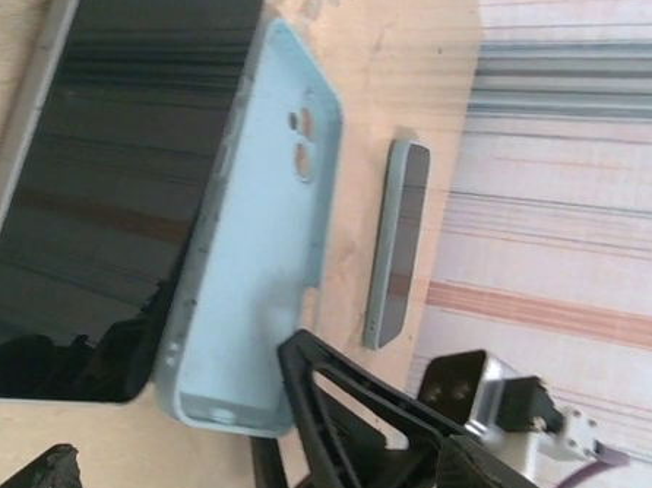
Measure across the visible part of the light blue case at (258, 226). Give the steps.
True size ≈ 15.1 cm
Opposite edges: (216, 429), (298, 38)
Size in pixels = √((298 - 216)² + (429 - 38)²) = 400 px
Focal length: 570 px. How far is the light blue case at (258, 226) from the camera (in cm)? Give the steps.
Depth = focal length × true size / size in pixels = 570 × 15.1 / 400 = 21.5 cm
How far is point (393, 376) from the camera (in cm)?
51.1
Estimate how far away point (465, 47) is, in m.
0.530
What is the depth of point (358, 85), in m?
0.312
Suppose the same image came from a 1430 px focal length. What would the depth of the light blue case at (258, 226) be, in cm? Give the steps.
Depth = focal length × true size / size in pixels = 1430 × 15.1 / 400 = 54.0 cm
